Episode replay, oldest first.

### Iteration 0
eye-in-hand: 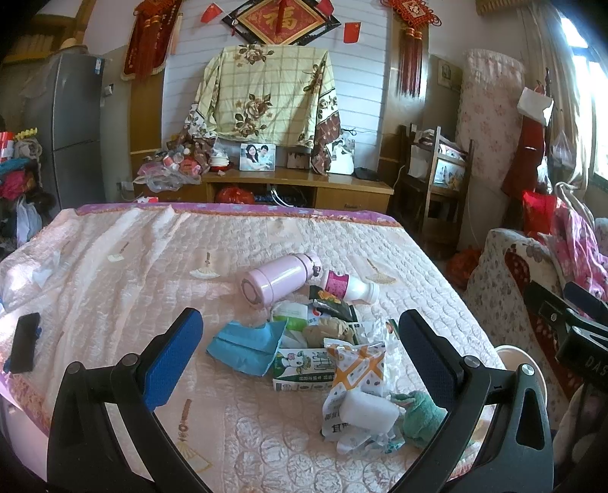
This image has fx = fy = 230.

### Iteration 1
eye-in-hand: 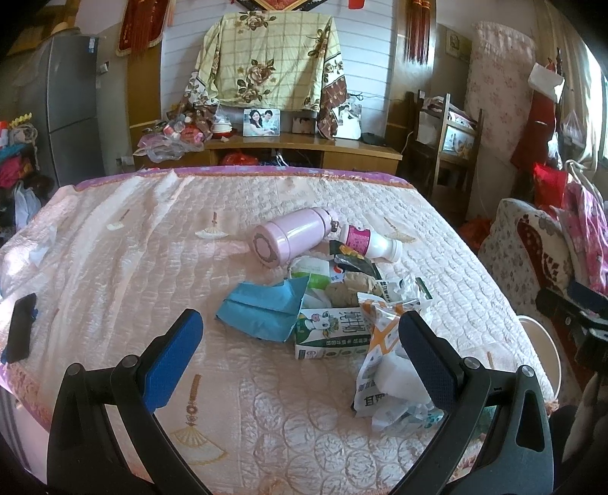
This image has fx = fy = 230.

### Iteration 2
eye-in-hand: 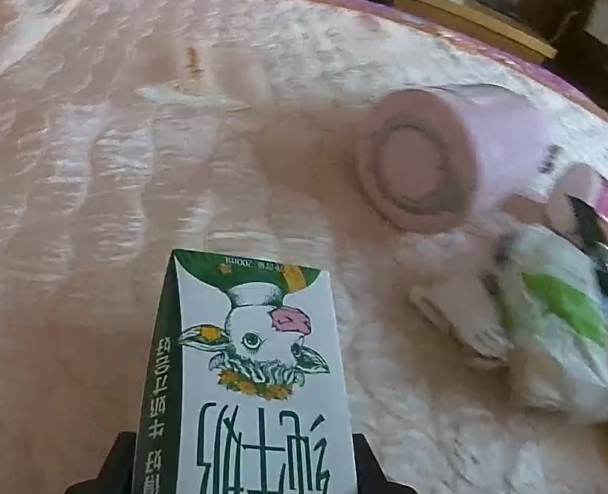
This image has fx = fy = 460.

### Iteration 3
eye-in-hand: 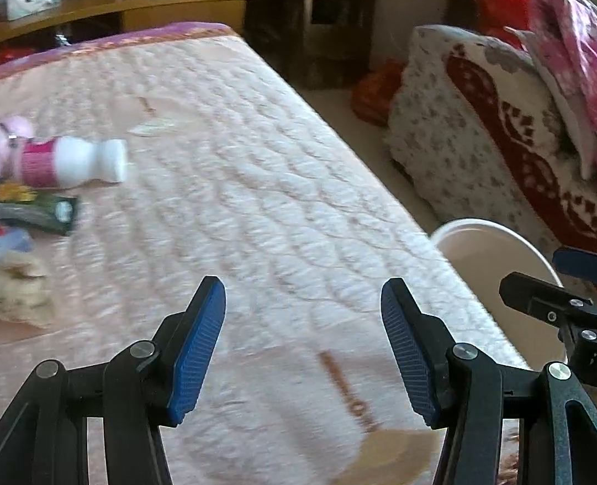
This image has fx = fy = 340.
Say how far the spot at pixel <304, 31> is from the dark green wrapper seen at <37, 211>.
~128.3 cm.
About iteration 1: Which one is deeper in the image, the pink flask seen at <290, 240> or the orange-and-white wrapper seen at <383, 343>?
The pink flask.
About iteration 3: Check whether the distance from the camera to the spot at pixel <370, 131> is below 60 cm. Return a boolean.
False
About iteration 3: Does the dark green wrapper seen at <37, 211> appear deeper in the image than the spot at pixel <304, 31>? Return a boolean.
False
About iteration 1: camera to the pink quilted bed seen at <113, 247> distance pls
~36.7 cm.
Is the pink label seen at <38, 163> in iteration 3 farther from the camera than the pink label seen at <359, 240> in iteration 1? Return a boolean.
False
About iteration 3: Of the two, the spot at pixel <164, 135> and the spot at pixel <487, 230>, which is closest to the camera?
The spot at pixel <164, 135>.
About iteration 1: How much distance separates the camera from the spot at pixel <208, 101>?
~123.0 cm.
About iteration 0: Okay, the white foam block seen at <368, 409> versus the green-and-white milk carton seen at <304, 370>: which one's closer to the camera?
The white foam block.
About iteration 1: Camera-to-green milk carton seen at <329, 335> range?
~23.0 cm.
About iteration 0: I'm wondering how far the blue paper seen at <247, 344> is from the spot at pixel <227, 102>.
~161.3 cm.
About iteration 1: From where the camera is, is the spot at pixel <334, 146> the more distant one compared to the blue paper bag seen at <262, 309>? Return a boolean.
True
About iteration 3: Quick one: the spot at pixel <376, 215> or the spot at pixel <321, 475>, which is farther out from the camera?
The spot at pixel <376, 215>.
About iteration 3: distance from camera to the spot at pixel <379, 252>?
~27.7 cm.
